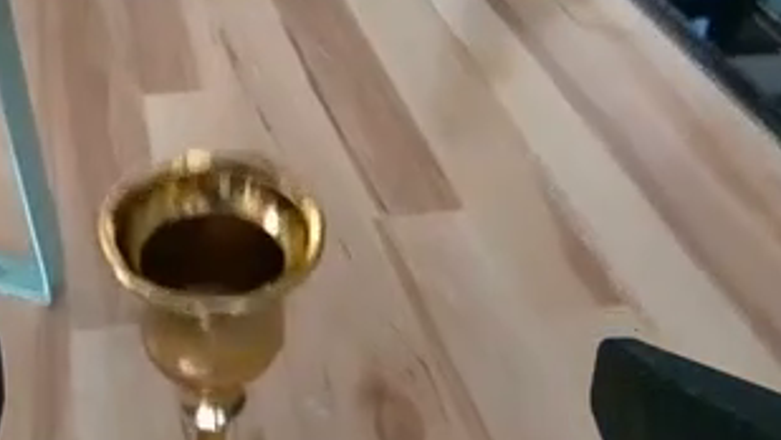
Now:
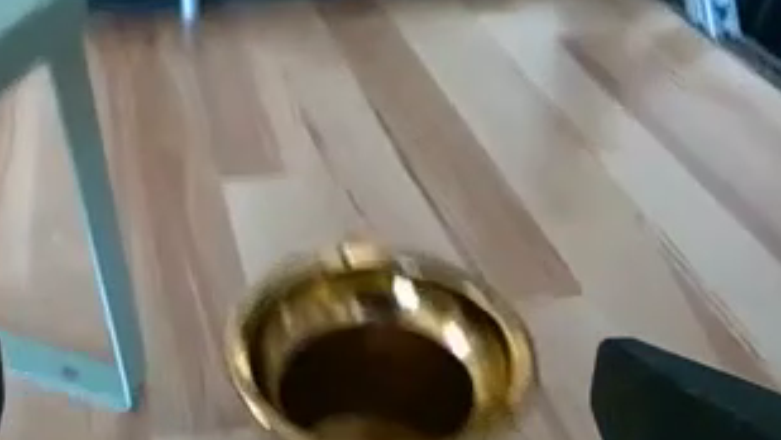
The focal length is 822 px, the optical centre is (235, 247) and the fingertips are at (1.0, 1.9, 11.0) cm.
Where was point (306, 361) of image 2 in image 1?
[163, 242]
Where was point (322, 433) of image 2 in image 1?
[178, 291]
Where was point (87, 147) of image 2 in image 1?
[6, 62]
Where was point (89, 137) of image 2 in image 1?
[9, 52]
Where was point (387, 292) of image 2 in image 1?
[219, 189]
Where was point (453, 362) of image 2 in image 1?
[269, 238]
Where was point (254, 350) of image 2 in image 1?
[121, 231]
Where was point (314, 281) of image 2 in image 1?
[166, 182]
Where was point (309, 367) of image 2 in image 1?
[168, 249]
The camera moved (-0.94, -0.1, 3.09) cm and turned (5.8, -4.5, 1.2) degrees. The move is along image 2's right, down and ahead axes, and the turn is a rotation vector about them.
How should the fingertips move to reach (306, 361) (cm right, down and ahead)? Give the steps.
Match in image 1: (163, 242)
Lens distortion: small
Corrected for the turn = (163, 242) rotated by (-5.8, 4.5, -1.2) degrees = (228, 326)
Parallax in x = 228 − 306 = -78 px
Pixels from centre = 228 − 235 = -7 px
Depth = (focal length × move right − pixels from centre × move ahead) / parallax = (822 × (-0.94) − (-7) × 3.09) / (-78) = (-772.68 − (-21.63)) / (-78) = -751.05 / (-78) = 9.6 cm
Right of the camera = (x − centre x) × depth / focal length = (306 − 235) × 9.6 / 822 = 0.8 cm
Down from the camera = (y − centre y) × depth / focal length = (361 − 247) × 9.6 / 822 = 1.3 cm
Offset = (right, down, depth) − fingertips = (0.8, 1.3, 9.6) − (1.0, 1.9, 11.0) = (-0.2, -0.6, -1.4) cm
Is that point where the fingertips would close? yes
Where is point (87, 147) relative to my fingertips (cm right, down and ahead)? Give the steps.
Match in image 1: (6, 62)
Lens distortion: small, but there's too little parallax to triangulate reliably
Depth by eye ≈ 21.5 cm
Right of the camera = (x − centre x) × depth / focal length = (87 − 235) × 21.5 / 822 = -3.9 cm
Down from the camera = (y − centre y) × depth / focal length = (147 − 247) × 21.5 / 822 = -2.6 cm
Offset = (right, down, depth) − fingertips = (-3.9, -2.6, 21.5) − (1.0, 1.9, 11.0) = (-4.9, -4.5, 10.5) cm
Is that point where the fingertips would close? no
